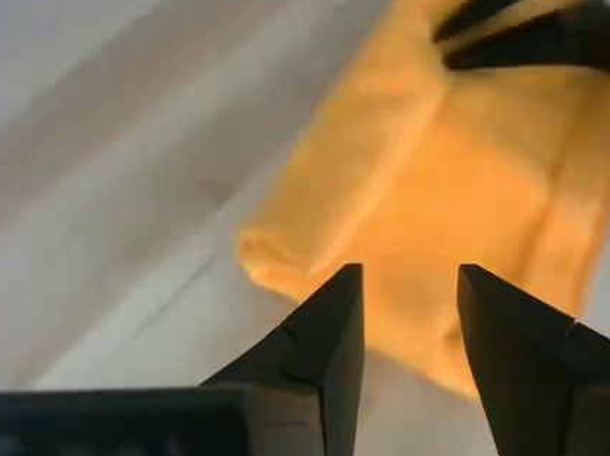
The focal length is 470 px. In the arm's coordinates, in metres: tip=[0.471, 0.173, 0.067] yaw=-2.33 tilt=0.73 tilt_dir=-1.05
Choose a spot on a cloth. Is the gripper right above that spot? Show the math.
Cloth: at (452, 175)
Where the gripper would land: (357, 314)
Gap right in the picture ≈ 0.040 m
Gap up in the picture ≈ 0.057 m
Picture right, in the arm's axes = (cos(yaw), sin(yaw)) = (cos(-2.33), sin(-2.33)) = (-0.688, -0.725)
Picture up, in the arm's axes = (-sin(yaw), cos(yaw)) = (0.725, -0.688)
Move = gap right · picture right + gap up · picture up = 0.040 · (-0.688, -0.725) + 0.057 · (0.725, -0.688) = (0.014, -0.068) m
Target = tip + move = (0.471, 0.173) + (0.014, -0.068) = (0.485, 0.105) m
Distance to move = √(0.014² + (-0.068)²) = 0.069 m
Lined up (within 0.02 m)? 0.069 ≥ 0.02, so no
